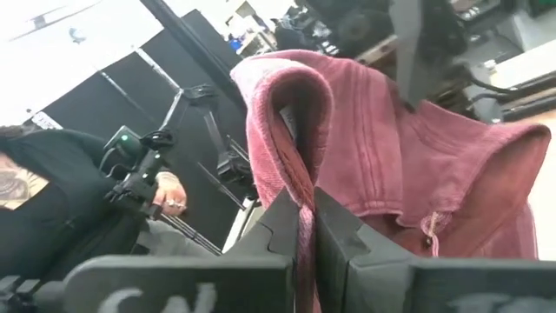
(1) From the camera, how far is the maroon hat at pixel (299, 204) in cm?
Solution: around 8.8 cm
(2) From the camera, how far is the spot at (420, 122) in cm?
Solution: around 18.1 cm
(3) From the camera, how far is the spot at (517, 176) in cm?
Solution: around 16.1 cm
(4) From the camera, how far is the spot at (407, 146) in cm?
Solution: around 17.9 cm
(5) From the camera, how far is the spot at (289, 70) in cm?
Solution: around 9.5 cm
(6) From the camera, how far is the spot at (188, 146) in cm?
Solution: around 274.4 cm
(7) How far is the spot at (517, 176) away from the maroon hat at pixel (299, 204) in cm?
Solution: around 15.1 cm
